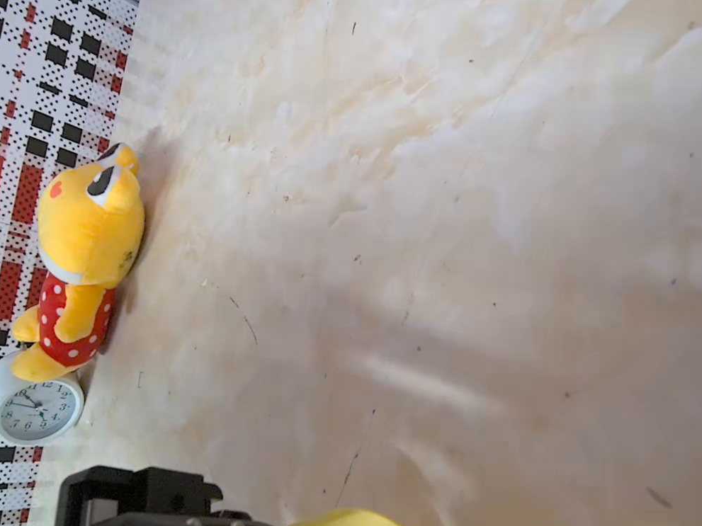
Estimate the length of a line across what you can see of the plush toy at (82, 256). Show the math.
True size ≈ 19.8 cm
Edges: (57, 377), (104, 153)
Size in pixels = √((104 - 57)² + (377 - 153)²) = 229 px
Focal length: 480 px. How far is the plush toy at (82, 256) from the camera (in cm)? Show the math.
Depth = focal length × true size / size in pixels = 480 × 19.8 / 229 = 41.5 cm
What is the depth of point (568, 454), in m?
0.150
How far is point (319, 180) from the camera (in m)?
0.266
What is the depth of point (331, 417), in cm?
23.0
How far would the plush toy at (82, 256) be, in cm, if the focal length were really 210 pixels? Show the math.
Depth = focal length × true size / size in pixels = 210 × 19.8 / 229 = 18.2 cm
